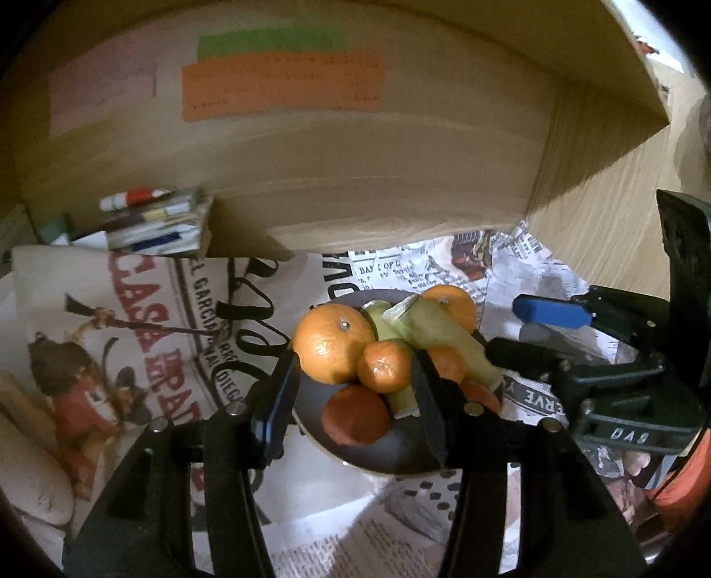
depth reading for point (316, 64):
200 mm.
point (320, 385) distance from lens:
213 mm.
distance from camera to the red fruit at (355, 415):
163 mm.
depth order the printed bag at (133, 334) vs point (445, 96) - farther:
Point (445, 96).
point (475, 228) → the biggest orange at (331, 342) length:
338 mm.
farther of point (298, 97) and the dark plate at (316, 428):
Point (298, 97).
